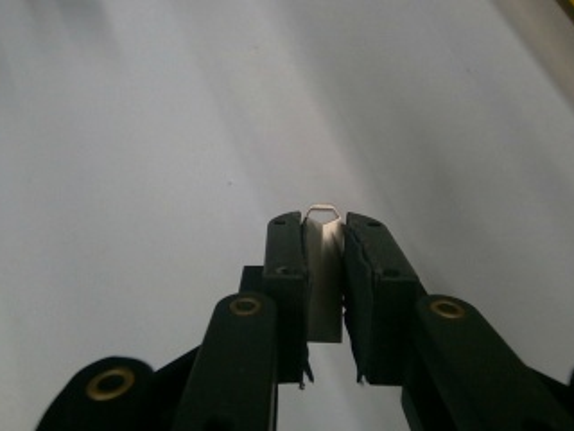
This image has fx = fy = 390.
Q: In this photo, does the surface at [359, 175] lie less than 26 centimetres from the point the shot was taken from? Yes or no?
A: yes
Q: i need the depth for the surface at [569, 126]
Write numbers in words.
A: eighteen centimetres
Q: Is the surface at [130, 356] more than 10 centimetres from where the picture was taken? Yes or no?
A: yes
